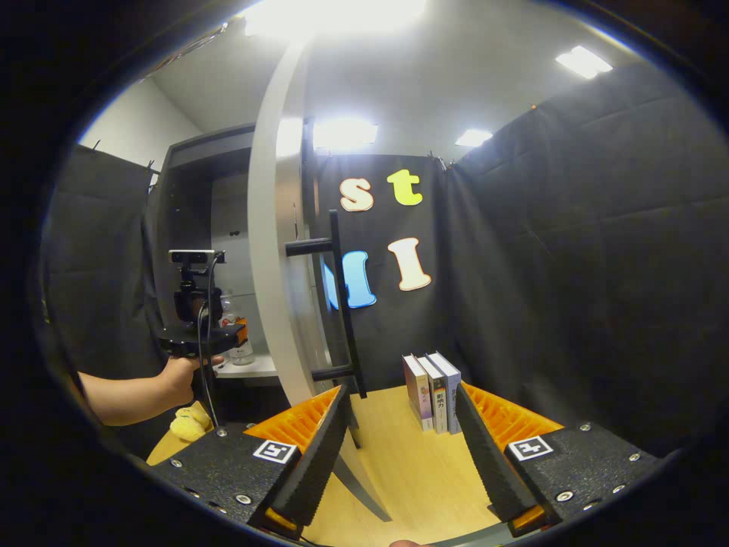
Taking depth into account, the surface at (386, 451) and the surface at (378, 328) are 63.7 cm apart.
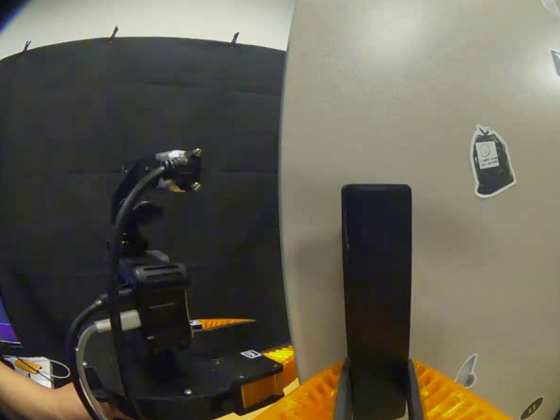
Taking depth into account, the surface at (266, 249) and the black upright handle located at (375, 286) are 80.7 cm apart.
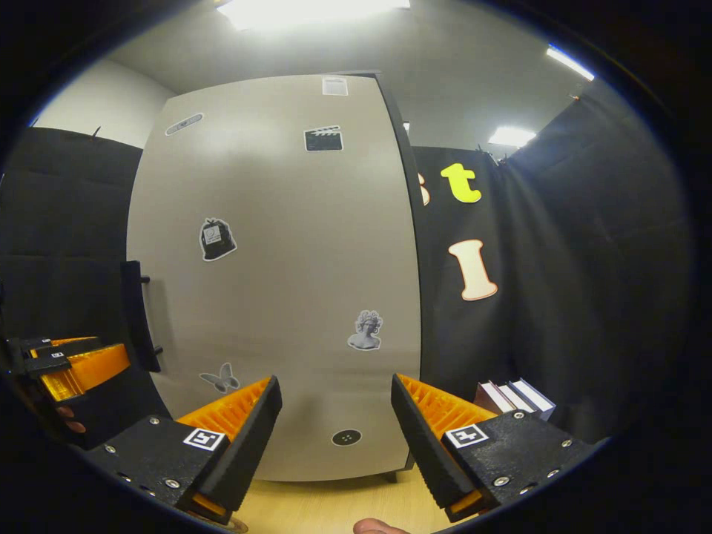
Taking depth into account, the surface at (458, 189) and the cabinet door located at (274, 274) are 115.0 cm apart.
